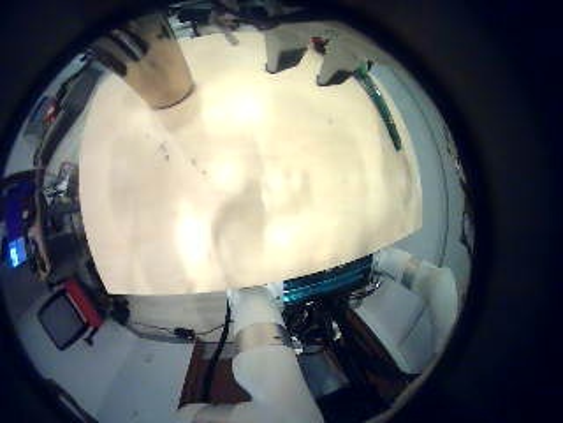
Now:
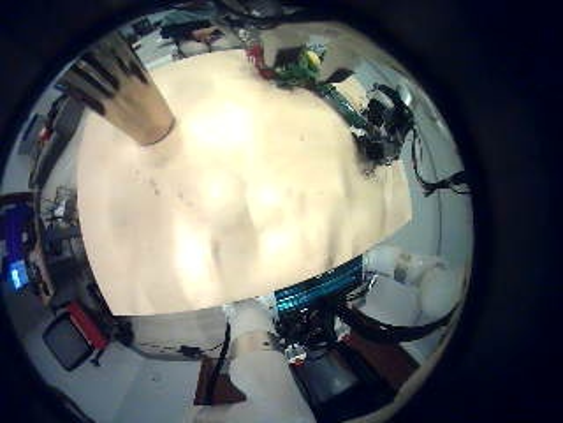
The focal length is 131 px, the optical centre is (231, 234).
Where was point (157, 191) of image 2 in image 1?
[167, 156]
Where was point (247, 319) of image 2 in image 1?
[254, 309]
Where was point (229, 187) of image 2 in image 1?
[247, 159]
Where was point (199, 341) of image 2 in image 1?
[196, 323]
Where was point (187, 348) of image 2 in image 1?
[182, 330]
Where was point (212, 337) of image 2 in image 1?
[209, 321]
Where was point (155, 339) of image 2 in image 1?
[151, 319]
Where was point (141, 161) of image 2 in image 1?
[153, 124]
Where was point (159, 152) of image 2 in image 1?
[173, 116]
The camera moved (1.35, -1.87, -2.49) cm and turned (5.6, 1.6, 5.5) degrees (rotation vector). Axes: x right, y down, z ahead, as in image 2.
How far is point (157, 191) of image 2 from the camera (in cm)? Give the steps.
Match in image 1: (167, 156)
Lens distortion: too large to triangulate
Estimated depth ≈ 23.9 cm
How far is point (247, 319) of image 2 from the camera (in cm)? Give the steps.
Match in image 1: (254, 309)
Lens distortion: too large to triangulate
Estimated depth ≈ 24.2 cm
